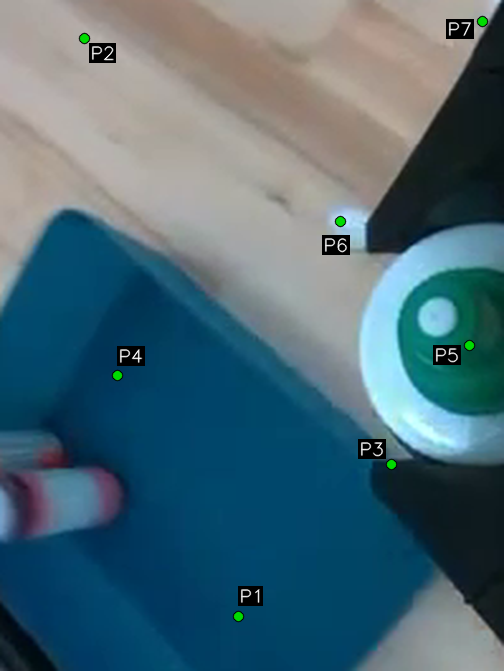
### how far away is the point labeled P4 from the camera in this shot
47.5cm

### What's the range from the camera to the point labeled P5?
7.9cm

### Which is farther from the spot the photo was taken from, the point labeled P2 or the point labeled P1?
the point labeled P2

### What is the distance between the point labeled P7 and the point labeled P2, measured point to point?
23.8cm

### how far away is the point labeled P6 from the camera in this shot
37.0cm

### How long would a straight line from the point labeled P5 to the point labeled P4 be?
40.8cm

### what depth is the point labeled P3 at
9.8cm

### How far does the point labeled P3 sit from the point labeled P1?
35.7cm

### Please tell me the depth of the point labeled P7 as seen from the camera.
39.0cm

